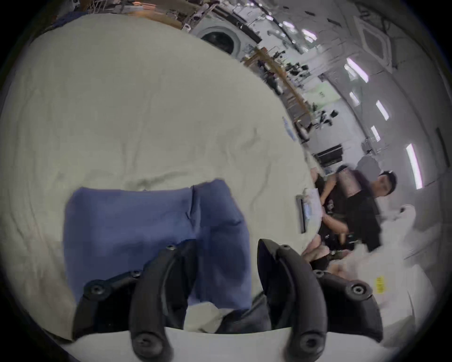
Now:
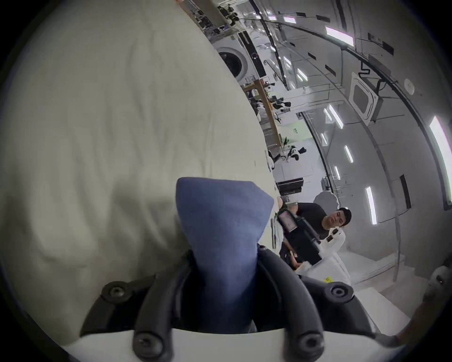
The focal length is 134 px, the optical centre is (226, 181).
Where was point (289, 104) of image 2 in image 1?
[306, 67]
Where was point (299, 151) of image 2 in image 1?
[330, 115]
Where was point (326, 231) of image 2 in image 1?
[371, 202]
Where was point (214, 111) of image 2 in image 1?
[160, 85]
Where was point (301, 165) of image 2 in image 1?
[337, 130]
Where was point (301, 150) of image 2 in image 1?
[332, 114]
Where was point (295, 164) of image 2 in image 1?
[330, 131]
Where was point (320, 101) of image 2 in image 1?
[337, 57]
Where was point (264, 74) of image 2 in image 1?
[260, 40]
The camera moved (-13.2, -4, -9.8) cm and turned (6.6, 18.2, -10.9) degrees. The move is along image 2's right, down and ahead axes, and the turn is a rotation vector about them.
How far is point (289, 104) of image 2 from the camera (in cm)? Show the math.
Same point in image 1: (306, 67)
Lens distortion: too large to triangulate
Estimated depth ≈ 375.3 cm
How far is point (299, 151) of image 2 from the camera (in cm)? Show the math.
Same point in image 1: (330, 115)
Lens distortion: too large to triangulate
Estimated depth ≈ 395.6 cm
